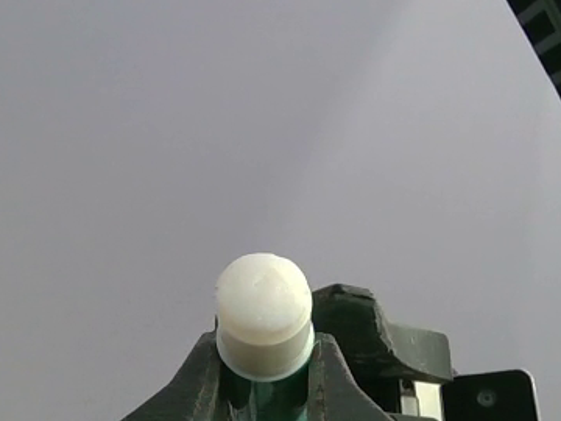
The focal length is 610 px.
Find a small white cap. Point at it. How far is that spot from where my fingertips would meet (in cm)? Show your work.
Where the fingertips would meet: pixel (272, 347), depth ~ 14.9 cm
Small white cap: pixel (265, 336), depth ~ 11.1 cm
Ahead = object depth - fingertip depth = 11.1 - 14.9 = -3.8 cm
Right of the fingertips ~ 0.1 cm
Down from the fingertips ~ -0.7 cm
Distance = sqrt(ahead**2 + right**2 + down**2) = sqrt((-3.8)**2 + 0.1**2 + (-0.7)**2) = 3.9 cm
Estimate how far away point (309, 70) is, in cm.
76.1
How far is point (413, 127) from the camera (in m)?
0.773
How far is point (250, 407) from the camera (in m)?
0.133
